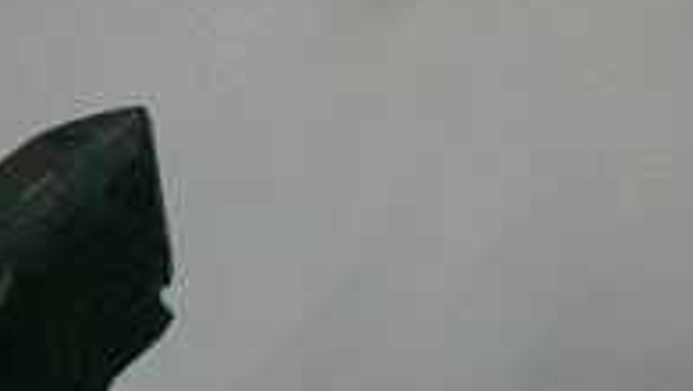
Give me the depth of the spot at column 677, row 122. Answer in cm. About 17.6 cm.
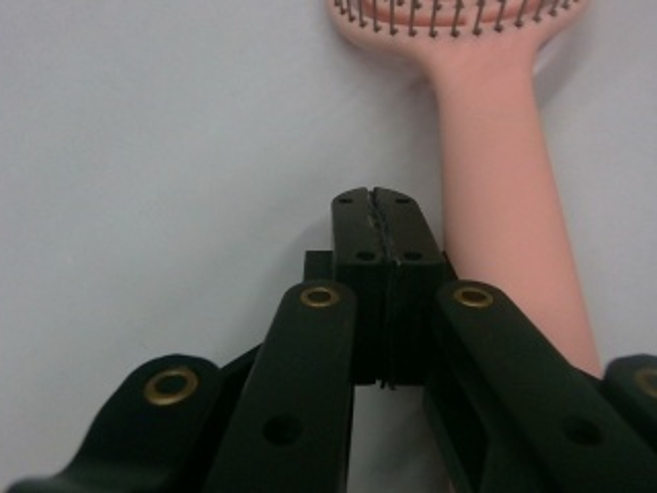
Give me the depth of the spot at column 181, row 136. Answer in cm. About 12.9 cm.
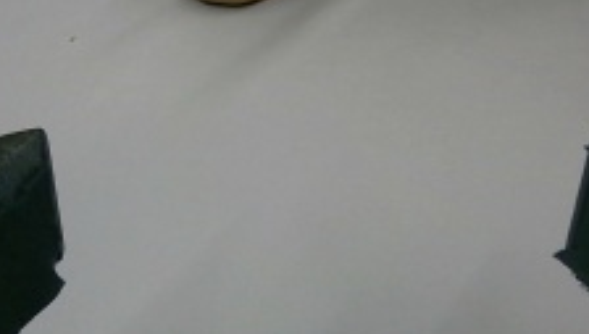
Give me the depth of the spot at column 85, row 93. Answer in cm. About 26.5 cm.
